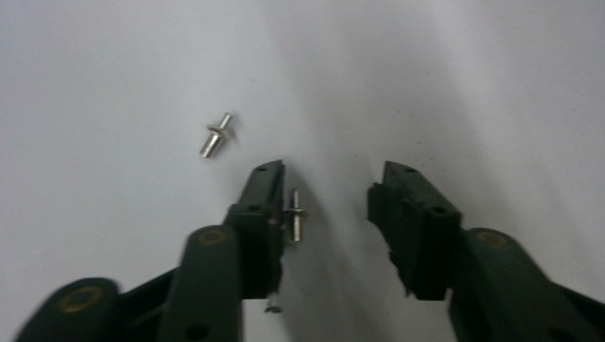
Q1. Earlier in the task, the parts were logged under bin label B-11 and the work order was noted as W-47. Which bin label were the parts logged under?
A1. Bin label B-11.

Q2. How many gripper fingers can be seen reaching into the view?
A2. There are two gripper fingers in view.

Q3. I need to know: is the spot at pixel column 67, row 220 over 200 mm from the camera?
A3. Nope

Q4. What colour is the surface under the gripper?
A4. The surface is a pale greyish white.

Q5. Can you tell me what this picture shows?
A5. An open two-fingered gripper is held over a pale surface with small metal pins on it, one of them right beside the left finger.

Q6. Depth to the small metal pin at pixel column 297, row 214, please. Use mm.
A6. Close to 110 mm.

